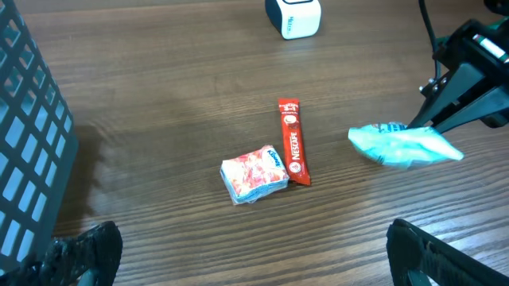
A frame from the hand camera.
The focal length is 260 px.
I'd like the distance from the camera to the red-and-white packet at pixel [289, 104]. I need it in centimeters.
40.5 cm
Relative to the hand, does the red-and-white packet fall on the left or right?
right
Looking down the gripper's axis, how far ahead of the tips is the package at pixel [253, 173]? I need it in centimeters.
18.7 cm
